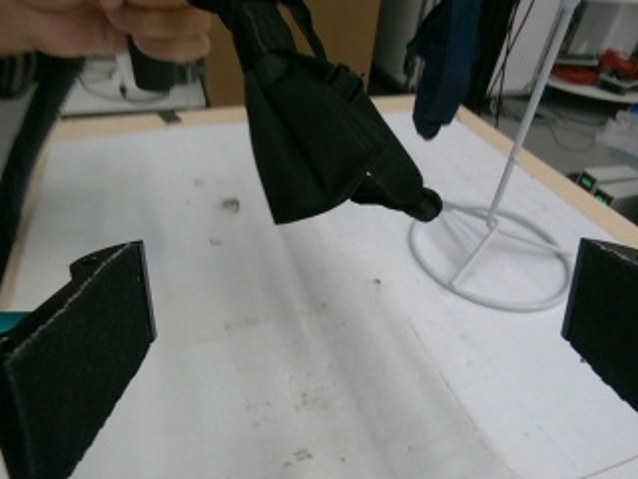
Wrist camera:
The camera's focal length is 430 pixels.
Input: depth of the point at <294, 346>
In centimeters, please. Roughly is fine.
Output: about 28 cm
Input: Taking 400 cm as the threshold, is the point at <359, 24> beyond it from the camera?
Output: nope
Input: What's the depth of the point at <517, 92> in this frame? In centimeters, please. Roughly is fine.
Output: about 237 cm
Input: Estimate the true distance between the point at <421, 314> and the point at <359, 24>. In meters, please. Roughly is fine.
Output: about 1.75 m
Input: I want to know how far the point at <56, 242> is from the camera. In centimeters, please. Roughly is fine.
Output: about 35 cm
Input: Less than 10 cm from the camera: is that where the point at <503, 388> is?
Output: nope
